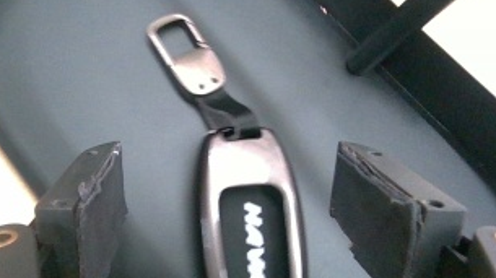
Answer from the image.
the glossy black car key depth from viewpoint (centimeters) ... 14
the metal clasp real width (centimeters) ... 2
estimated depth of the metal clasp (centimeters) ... 16
